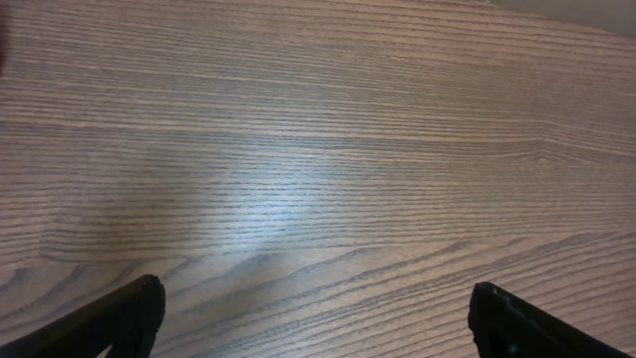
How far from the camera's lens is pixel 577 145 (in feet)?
1.199

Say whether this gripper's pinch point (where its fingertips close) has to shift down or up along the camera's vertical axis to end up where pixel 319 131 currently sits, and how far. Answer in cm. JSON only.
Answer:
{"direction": "up", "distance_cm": 7.4}

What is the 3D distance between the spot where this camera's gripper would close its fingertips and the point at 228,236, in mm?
152

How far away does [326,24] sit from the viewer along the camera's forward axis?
284mm

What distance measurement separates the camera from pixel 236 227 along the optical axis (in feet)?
0.772

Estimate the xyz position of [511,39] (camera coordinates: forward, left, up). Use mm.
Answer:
(356, -214, 157)

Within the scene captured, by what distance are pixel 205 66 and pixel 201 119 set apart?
4.3 cm

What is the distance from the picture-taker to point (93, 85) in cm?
21.9

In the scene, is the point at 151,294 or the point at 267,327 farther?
the point at 267,327

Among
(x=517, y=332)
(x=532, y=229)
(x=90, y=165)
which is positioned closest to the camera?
(x=517, y=332)

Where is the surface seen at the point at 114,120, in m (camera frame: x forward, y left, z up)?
(0.220, 0.141, 0.041)

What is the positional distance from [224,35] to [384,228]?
0.666 ft

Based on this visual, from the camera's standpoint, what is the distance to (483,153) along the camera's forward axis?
0.319m

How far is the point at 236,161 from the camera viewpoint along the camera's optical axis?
242mm

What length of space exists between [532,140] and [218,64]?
0.324 metres

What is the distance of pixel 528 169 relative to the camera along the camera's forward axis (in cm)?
33.5

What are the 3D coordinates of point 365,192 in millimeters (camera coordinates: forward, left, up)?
(272, -39, -10)

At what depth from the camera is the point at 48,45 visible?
21.4cm

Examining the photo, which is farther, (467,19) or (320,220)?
(467,19)

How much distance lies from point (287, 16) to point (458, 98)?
0.594 feet

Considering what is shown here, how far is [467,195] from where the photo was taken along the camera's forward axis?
1.003ft

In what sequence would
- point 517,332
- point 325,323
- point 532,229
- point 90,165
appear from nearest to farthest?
point 517,332 → point 90,165 → point 325,323 → point 532,229

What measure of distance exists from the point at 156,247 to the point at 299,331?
119mm

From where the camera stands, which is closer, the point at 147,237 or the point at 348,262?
the point at 147,237

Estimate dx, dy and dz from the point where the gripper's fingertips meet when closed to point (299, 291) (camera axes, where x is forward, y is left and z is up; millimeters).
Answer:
(148, 14, -50)

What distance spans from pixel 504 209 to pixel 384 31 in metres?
0.209

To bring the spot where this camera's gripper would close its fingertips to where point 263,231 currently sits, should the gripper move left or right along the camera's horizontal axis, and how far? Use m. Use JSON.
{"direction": "left", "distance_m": 0.040}
